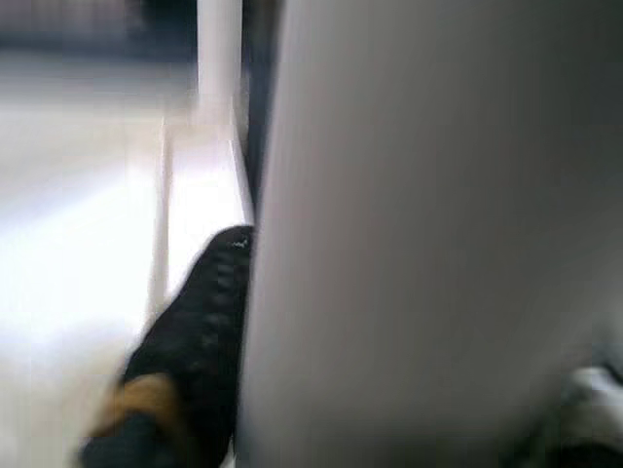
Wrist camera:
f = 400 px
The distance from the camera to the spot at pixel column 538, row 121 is 53 millimetres.
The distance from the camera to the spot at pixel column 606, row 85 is 52 millimetres.
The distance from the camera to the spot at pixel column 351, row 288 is 61 millimetres.
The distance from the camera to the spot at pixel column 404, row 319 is 62 millimetres.
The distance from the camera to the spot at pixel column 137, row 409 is 58 millimetres.
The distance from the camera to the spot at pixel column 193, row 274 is 73 millimetres.
